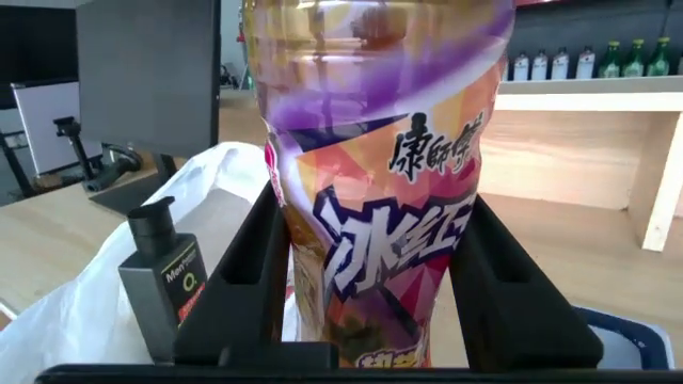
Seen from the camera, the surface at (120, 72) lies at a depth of 65.0 centimeters.
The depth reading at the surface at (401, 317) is 9.9 centimeters.
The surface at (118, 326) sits 31.7 centimeters from the camera.
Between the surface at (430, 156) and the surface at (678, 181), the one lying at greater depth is the surface at (678, 181).
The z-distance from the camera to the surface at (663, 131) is 37.2 centimeters.
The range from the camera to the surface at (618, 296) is 33.1 centimeters.
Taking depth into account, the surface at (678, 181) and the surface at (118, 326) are 57.1 centimeters apart.
